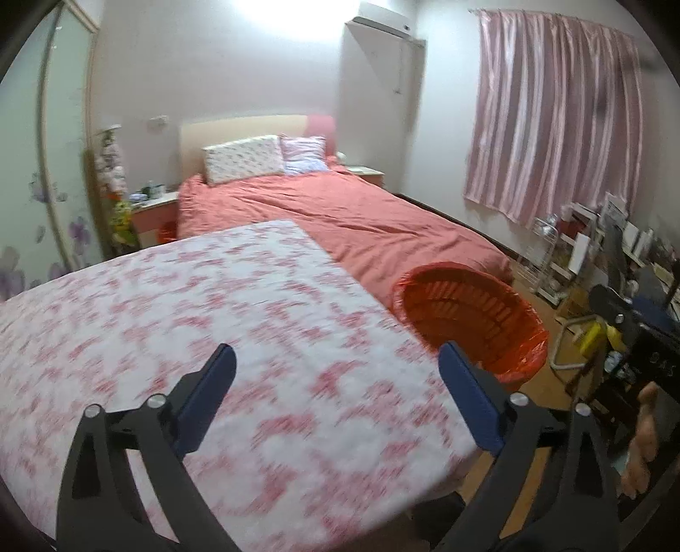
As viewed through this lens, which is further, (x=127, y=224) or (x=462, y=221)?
(x=462, y=221)

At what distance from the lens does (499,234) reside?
226.5 centimetres

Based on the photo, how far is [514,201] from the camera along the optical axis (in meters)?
1.95

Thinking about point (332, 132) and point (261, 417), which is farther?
point (332, 132)

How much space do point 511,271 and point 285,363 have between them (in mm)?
1314

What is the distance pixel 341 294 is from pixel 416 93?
3279mm

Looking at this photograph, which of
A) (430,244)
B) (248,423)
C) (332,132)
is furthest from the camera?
(332,132)

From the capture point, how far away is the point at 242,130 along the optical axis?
1.88 m

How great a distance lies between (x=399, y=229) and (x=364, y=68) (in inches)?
86.58

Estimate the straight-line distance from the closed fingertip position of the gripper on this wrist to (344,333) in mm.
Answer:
183

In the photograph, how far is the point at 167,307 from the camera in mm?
316

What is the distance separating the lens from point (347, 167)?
2683mm

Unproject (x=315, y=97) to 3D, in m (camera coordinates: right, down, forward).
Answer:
(-0.235, -1.756, 2.099)

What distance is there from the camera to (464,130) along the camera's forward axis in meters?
2.22

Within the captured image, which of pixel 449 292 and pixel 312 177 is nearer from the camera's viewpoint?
pixel 449 292

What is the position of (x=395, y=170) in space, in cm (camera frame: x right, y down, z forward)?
(71.8, -137.0, 306.5)

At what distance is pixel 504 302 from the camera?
1.428 feet

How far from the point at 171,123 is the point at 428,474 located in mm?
2505

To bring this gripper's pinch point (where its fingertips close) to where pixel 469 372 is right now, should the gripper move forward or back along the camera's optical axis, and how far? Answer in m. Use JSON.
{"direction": "back", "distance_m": 0.046}

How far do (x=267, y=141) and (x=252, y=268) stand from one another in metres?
1.98

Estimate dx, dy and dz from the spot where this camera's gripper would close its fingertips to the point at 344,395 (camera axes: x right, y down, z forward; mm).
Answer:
(5, 81, 108)

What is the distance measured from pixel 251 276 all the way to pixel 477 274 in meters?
0.42

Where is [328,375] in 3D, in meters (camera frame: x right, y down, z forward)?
(-0.011, 0.101, 0.258)

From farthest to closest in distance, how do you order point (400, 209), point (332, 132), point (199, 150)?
point (332, 132), point (199, 150), point (400, 209)

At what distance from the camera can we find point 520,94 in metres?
1.50

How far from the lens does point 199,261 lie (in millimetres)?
422

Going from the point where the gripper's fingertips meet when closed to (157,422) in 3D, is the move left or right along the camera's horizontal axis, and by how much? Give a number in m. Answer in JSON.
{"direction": "left", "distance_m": 0.052}
